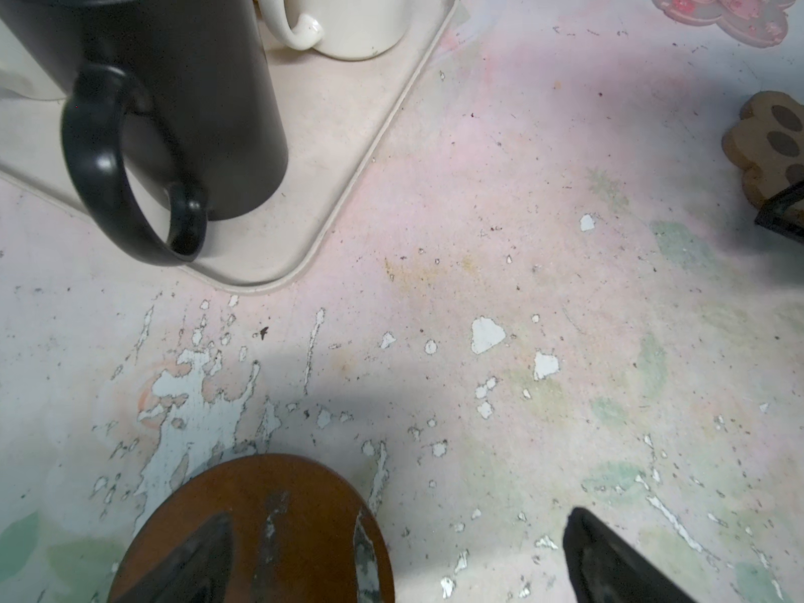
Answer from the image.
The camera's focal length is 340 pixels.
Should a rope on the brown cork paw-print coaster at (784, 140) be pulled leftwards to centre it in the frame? Yes
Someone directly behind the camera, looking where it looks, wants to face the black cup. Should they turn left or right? Left
